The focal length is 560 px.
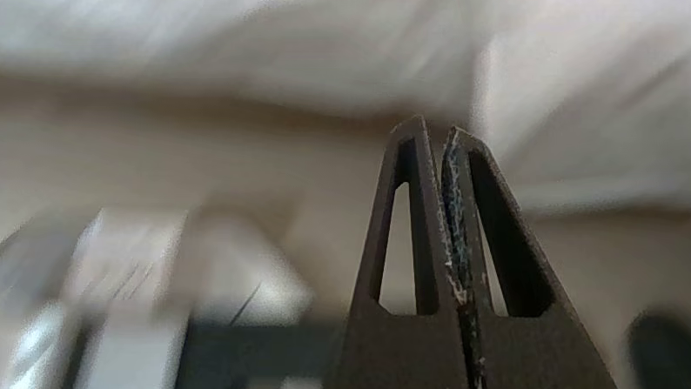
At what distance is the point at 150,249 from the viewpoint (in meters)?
0.650

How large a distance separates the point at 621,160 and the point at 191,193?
687 millimetres

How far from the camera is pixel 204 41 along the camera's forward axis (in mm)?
575

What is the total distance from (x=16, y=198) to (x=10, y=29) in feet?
1.518

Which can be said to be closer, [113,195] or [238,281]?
[238,281]

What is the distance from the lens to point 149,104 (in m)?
1.022

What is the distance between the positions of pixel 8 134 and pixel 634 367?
111.0cm

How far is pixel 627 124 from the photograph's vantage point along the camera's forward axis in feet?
1.565

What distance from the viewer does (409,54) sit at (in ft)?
1.803

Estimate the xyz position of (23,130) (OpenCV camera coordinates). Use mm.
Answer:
(-576, -116, 1065)

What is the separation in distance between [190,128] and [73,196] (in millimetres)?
222

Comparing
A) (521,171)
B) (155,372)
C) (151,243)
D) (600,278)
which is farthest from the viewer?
(600,278)

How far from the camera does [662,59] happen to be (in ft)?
1.380

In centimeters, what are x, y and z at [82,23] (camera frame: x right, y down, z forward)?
(-26.3, -17.3, 58.5)

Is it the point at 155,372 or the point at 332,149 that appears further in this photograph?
the point at 332,149

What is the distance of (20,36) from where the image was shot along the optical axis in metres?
0.645

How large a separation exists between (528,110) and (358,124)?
0.512m

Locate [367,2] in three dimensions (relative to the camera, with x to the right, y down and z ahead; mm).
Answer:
(21, -174, 503)

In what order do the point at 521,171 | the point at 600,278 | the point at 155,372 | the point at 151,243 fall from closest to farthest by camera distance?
the point at 155,372
the point at 521,171
the point at 151,243
the point at 600,278

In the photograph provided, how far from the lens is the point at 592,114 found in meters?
0.469

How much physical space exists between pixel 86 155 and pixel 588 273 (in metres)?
0.861

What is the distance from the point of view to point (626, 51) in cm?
41.7
